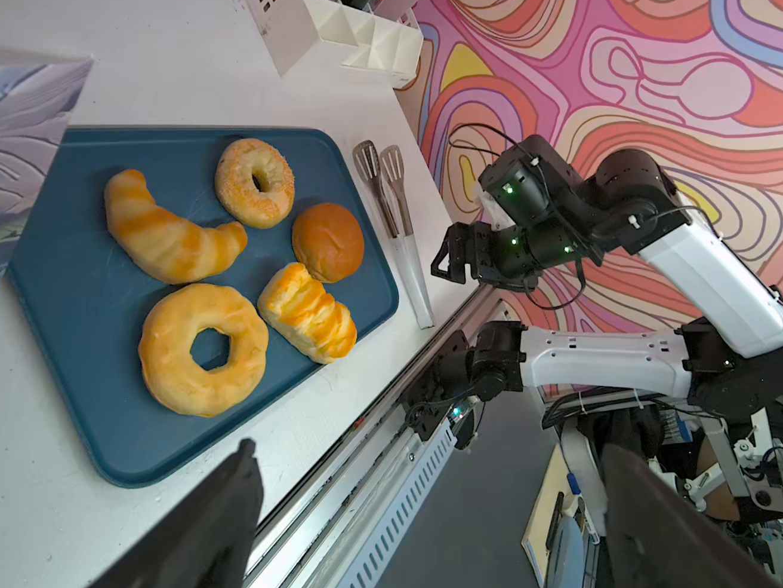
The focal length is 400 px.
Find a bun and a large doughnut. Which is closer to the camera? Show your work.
Bun: pixel (327, 237), depth ≈ 46.9 cm
Large doughnut: pixel (196, 392), depth ≈ 31.8 cm
Compare the depths: 31.8 < 46.9
Closer: large doughnut
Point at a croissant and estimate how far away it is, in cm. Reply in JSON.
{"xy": [176, 250], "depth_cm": 33.3}
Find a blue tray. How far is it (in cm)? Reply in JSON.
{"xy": [88, 297], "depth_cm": 30.6}
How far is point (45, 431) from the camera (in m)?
0.269
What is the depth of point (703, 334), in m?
0.475
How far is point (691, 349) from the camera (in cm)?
47.4
